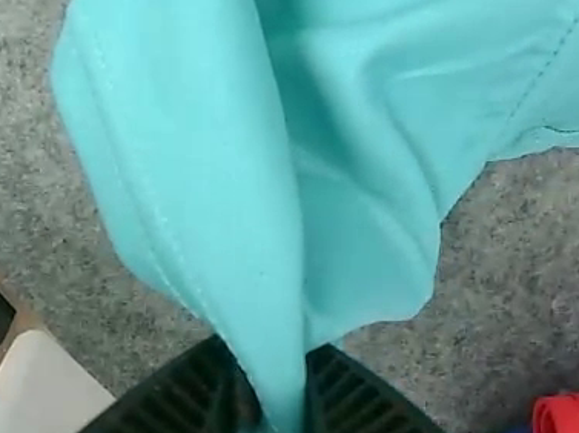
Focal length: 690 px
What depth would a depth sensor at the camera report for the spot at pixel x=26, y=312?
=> I'd say 207 millimetres.
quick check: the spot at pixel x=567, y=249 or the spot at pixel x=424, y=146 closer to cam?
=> That would be the spot at pixel x=424, y=146.
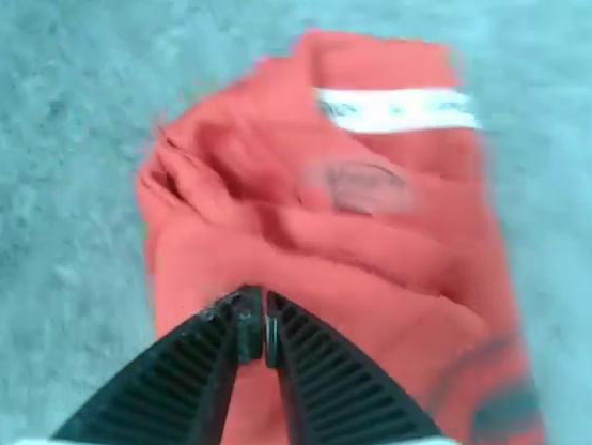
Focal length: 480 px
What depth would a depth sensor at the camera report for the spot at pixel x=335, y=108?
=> I'd say 128 millimetres.
